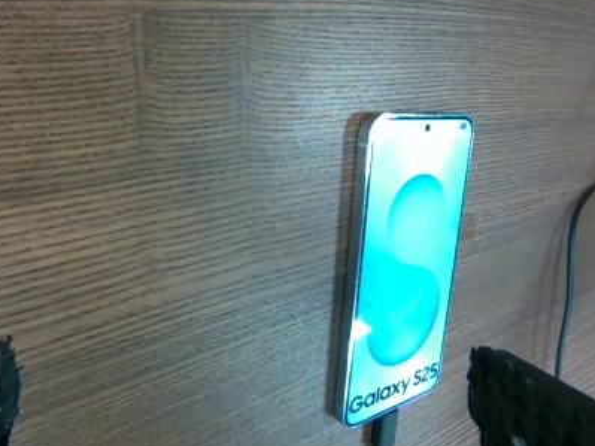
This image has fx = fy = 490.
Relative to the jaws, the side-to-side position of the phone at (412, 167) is 6.9 centimeters right.
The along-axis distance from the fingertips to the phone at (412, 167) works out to 12.2 centimeters.
